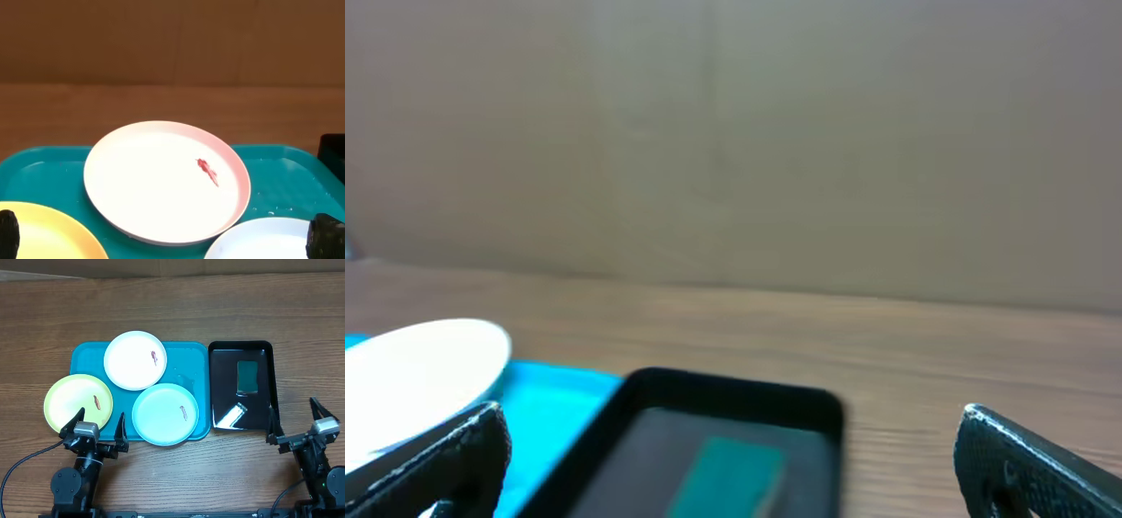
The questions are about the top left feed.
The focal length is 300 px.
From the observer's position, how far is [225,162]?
0.372 metres

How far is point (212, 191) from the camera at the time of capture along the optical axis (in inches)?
13.56

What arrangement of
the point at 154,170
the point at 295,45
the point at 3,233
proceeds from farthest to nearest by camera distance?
the point at 295,45, the point at 154,170, the point at 3,233

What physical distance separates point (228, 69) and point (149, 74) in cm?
17.0

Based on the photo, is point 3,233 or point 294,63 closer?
point 3,233

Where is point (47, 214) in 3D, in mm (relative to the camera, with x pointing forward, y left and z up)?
(261, 111, -75)

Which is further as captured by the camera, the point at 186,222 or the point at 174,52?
the point at 174,52

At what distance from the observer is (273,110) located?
57.0 centimetres

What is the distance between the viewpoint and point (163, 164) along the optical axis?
37.2 cm

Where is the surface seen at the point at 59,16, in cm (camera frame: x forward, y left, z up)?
(52.8, 20.6, 20.6)

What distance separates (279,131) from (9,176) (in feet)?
1.333

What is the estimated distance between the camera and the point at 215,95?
603mm

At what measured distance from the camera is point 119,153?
0.367 metres

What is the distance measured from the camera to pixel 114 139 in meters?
0.372

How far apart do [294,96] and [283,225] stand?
1.324 ft

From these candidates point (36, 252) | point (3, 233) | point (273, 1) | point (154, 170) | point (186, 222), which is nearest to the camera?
point (3, 233)

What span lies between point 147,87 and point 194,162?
273 mm

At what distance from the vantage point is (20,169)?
0.350 metres

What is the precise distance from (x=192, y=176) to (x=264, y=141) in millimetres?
167

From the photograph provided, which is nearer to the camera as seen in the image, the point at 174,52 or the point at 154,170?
the point at 154,170

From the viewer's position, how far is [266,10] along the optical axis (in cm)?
58.3

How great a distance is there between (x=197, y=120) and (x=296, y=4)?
32.0 cm

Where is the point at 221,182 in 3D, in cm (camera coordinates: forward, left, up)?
(35.3, -5.7, -6.2)
